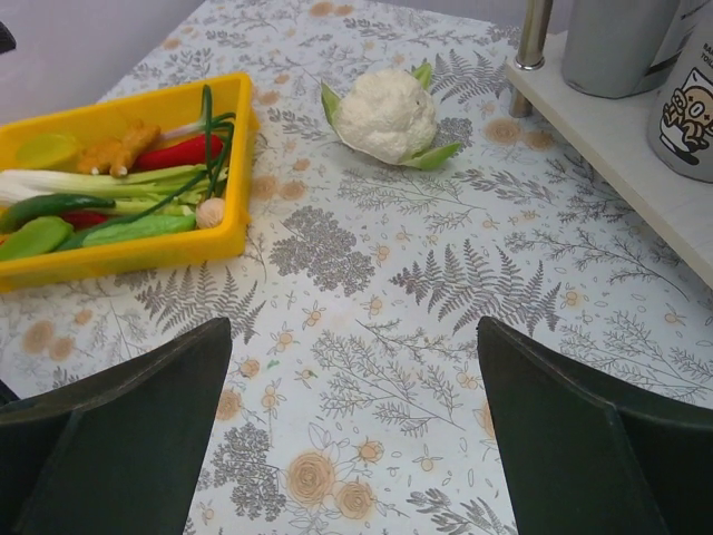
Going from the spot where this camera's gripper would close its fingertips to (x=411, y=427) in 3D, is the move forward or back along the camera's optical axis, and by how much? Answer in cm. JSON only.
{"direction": "forward", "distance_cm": 21.7}

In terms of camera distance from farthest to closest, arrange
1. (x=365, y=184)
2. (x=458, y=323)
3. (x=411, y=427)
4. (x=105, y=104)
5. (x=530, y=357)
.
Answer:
(x=105, y=104), (x=365, y=184), (x=458, y=323), (x=411, y=427), (x=530, y=357)

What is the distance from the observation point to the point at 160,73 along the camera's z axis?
27.20 inches

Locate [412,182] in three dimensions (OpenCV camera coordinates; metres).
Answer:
(0.062, -0.100, 0.487)

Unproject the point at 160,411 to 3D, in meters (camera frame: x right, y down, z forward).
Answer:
(-0.044, 0.031, 0.097)

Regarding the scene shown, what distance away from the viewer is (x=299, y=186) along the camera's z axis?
0.517 meters

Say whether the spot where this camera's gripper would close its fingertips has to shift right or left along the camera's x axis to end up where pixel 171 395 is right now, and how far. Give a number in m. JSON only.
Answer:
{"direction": "left", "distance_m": 0.042}

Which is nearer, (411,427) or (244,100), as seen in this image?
(411,427)

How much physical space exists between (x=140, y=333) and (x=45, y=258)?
130 mm

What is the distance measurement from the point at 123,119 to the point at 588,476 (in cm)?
66.5

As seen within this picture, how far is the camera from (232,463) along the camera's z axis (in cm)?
38.2

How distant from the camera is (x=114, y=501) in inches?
3.10

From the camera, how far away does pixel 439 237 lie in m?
0.447

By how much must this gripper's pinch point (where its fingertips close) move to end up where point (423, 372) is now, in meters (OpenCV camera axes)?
(0.060, 0.069, 0.237)

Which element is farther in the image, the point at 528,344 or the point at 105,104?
the point at 105,104

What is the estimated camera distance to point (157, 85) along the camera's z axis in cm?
67.6

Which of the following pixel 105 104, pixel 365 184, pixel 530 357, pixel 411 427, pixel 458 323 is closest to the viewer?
pixel 530 357

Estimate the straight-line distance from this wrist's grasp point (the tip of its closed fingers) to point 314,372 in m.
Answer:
0.270

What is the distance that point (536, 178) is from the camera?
1.502ft

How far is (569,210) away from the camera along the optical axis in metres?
0.433

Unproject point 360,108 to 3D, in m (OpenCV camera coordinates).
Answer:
(0.004, -0.167, 0.447)

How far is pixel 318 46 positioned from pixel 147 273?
1.333 ft

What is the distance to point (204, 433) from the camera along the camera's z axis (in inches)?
4.87

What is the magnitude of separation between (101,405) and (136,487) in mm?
22

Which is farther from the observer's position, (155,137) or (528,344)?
(155,137)

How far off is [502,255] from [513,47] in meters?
0.312

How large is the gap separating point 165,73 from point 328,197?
15.87 inches
